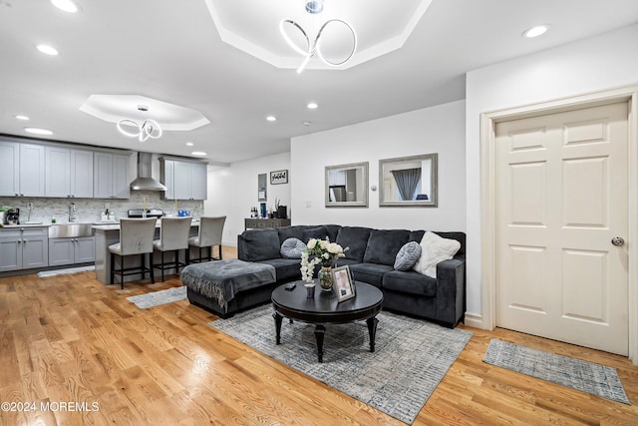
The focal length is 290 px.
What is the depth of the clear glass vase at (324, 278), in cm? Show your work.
Opposite edges: (324, 266), (326, 291)
Actual size: about 22.3 cm
Size in the image = sqrt((326 - 324)^2 + (291 - 266)^2) = 25 px
Distance = focal length * actual size / size in the image = 290 * 22.3 / 25 = 258.7 cm
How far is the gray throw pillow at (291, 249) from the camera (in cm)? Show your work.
Opposite edges: (280, 247), (306, 247)
Actual size: about 37.1 cm
Size in the image = 306 - 280 = 26 px
Distance = focal length * actual size / size in the image = 290 * 37.1 / 26 = 413.8 cm
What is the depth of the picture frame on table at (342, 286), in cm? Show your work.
Opposite edges: (338, 266), (347, 300)
Actual size: about 29.5 cm
Size in the image = sqrt((347 - 338)^2 + (300 - 266)^2) = 35 px
Distance = focal length * actual size / size in the image = 290 * 29.5 / 35 = 244.4 cm
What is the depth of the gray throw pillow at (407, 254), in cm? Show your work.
Opposite edges: (417, 242), (398, 271)
Actual size: about 38.1 cm
Size in the image = sqrt((417 - 398)^2 + (271 - 242)^2) = 35 px
Distance = focal length * actual size / size in the image = 290 * 38.1 / 35 = 315.7 cm
